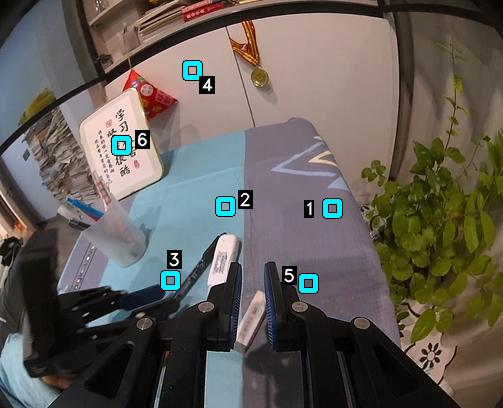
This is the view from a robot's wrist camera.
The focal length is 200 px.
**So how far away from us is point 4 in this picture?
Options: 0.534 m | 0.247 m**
0.534 m

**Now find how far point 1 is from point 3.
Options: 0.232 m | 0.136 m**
0.232 m

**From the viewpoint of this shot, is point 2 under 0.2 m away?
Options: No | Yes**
No

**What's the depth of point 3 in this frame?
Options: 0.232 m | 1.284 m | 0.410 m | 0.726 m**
0.232 m

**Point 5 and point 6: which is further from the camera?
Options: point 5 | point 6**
point 6

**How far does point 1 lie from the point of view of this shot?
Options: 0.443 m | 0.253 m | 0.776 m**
0.253 m

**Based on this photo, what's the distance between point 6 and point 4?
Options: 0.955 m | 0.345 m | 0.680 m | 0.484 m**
0.345 m

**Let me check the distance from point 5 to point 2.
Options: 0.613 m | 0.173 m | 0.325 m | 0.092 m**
0.173 m

